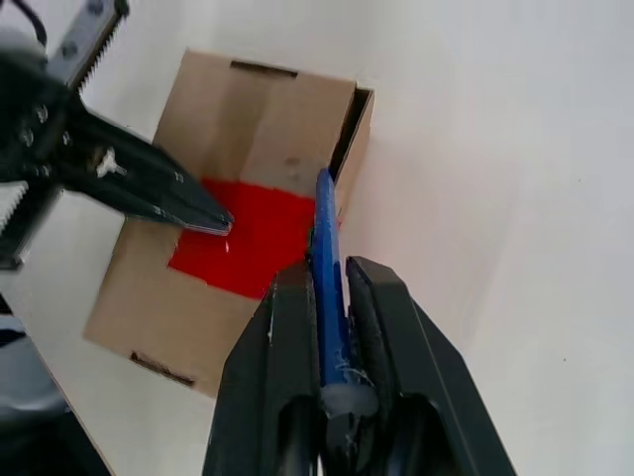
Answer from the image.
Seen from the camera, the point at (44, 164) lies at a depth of 140 millimeters.
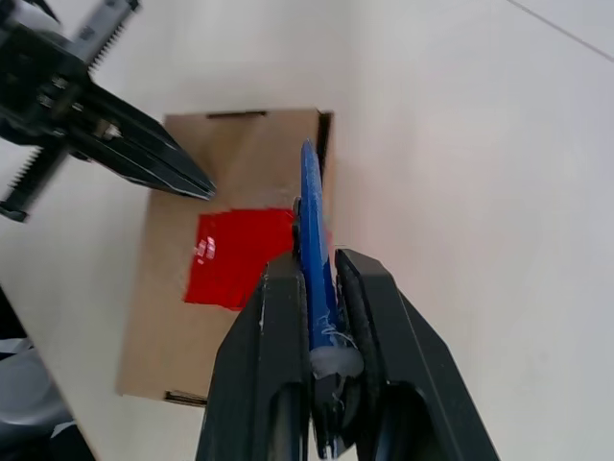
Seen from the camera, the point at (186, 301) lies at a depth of 164 millimeters.
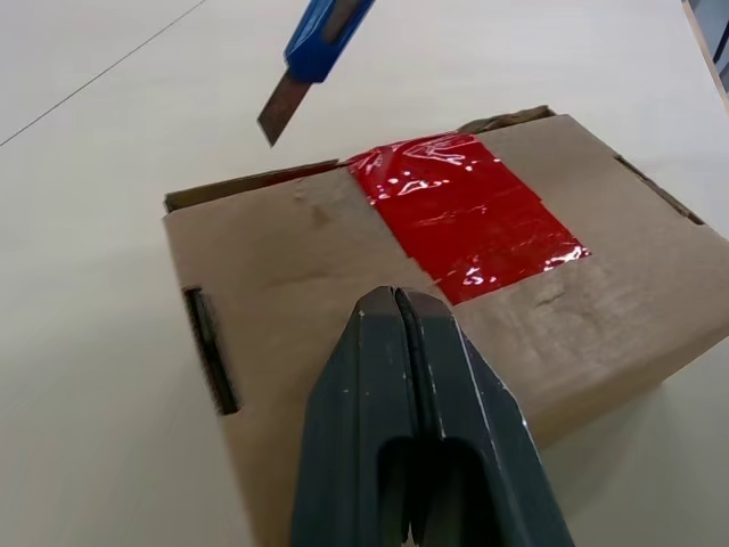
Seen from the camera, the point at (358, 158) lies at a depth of 145 millimeters.
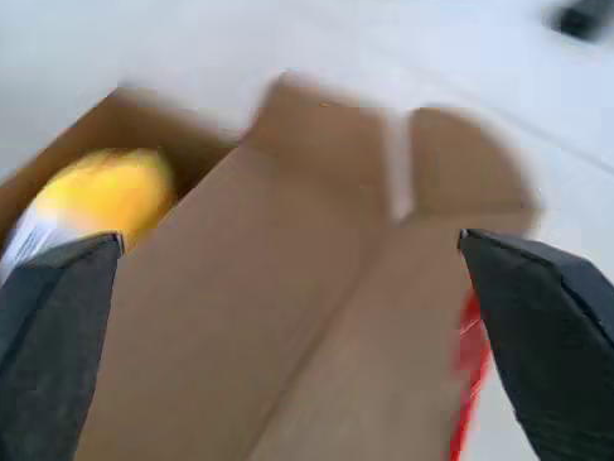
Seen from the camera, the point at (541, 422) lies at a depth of 79 millimeters.
